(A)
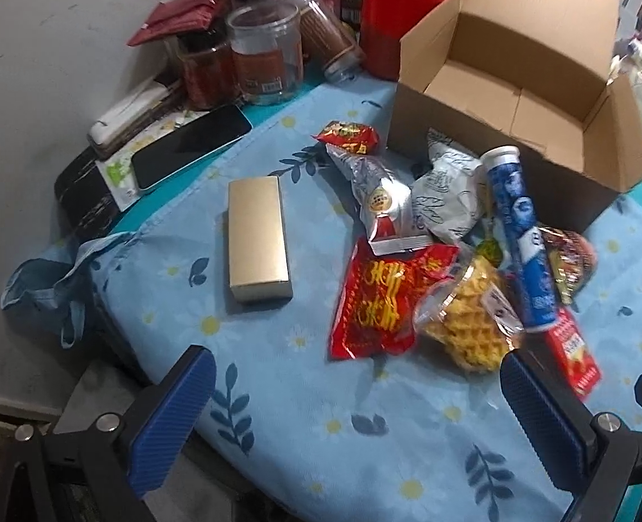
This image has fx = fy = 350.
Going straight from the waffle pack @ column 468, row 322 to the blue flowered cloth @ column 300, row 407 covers 134 millimeters.
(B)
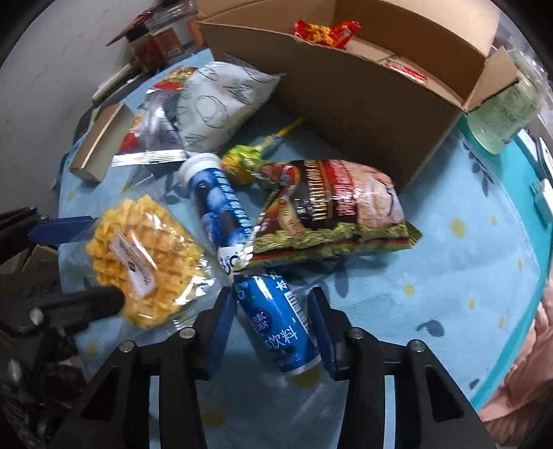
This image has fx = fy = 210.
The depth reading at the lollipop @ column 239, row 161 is 134 millimeters.
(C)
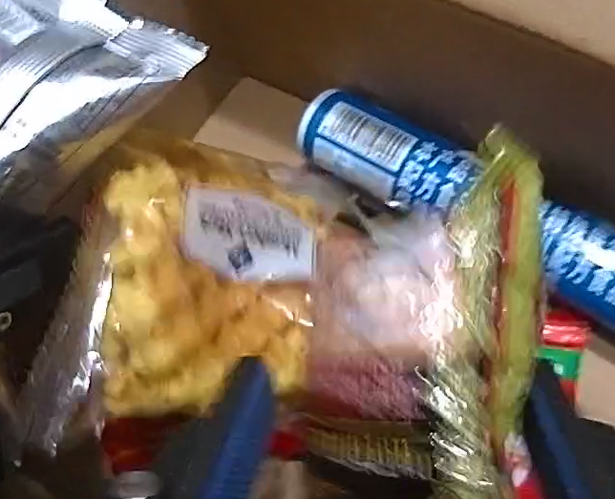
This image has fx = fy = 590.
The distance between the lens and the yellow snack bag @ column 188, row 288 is 141 millimeters.
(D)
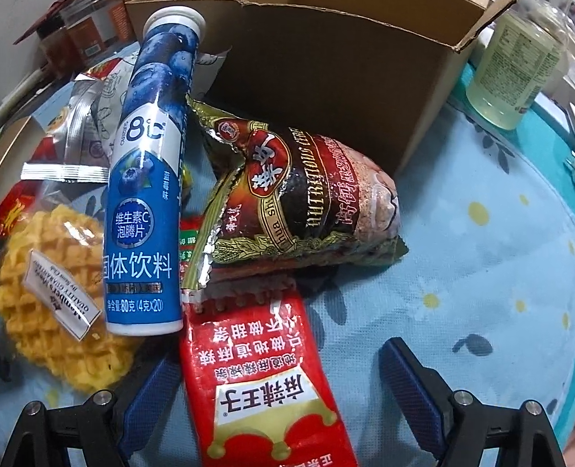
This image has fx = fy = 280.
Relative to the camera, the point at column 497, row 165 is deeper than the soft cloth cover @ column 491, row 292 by 41 millimeters.
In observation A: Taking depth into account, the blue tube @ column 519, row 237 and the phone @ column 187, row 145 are 341 millimeters apart.
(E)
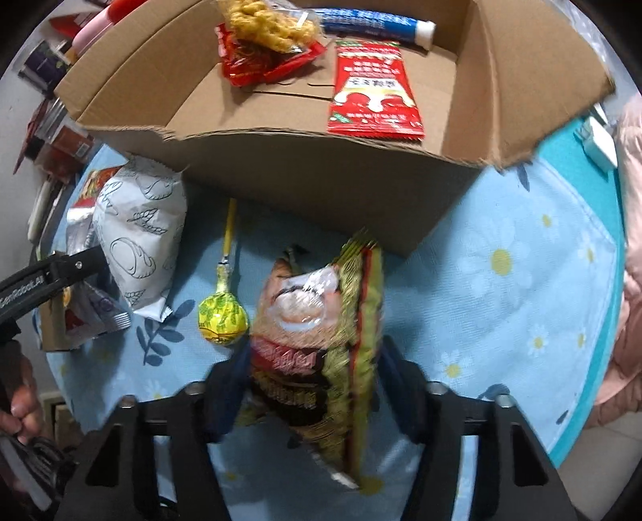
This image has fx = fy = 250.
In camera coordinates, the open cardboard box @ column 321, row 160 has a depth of 58 millimeters.
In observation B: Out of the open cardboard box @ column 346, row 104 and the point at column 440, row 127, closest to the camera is the point at column 440, row 127.
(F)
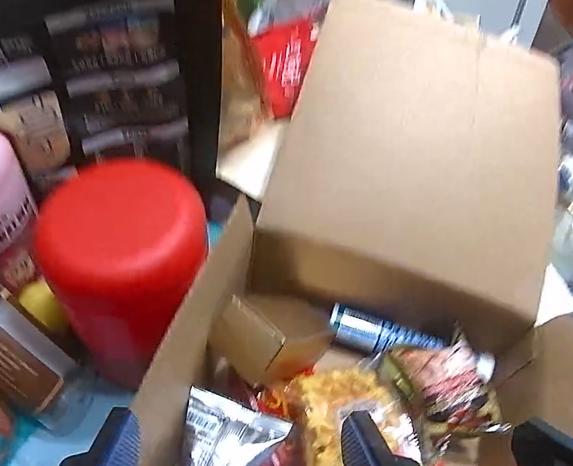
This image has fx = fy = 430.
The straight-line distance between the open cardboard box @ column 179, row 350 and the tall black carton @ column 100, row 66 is 200 millimeters.
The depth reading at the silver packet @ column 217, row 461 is 218 millimeters.
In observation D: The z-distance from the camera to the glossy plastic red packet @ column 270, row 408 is 86 millimeters.
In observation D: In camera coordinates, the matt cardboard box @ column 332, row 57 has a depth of 101 millimeters.
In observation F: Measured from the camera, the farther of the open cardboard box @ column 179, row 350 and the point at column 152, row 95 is the point at column 152, row 95.
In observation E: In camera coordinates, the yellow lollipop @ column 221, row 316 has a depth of 114 millimeters.
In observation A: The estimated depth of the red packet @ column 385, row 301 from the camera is 239 millimeters.
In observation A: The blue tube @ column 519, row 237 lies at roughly 227 millimeters from the camera.
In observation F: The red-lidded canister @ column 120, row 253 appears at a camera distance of 202 millimeters.
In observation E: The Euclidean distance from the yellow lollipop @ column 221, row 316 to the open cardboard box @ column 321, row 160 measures 89 millimeters.
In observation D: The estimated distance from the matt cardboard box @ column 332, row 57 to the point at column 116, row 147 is 93 millimeters.
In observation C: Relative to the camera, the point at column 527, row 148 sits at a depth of 164 millimeters.
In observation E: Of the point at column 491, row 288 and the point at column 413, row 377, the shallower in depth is the point at column 413, row 377.
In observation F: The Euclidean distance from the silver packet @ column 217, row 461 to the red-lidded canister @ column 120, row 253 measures 131 millimeters.
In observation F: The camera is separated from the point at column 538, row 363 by 264 millimeters.
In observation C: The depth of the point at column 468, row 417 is 99 millimeters.
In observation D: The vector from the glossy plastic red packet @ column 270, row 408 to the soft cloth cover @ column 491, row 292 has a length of 136 millimeters.
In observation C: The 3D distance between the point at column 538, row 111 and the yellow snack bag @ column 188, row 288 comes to 102 millimeters.
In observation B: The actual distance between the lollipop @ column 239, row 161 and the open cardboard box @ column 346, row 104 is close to 78 millimeters.
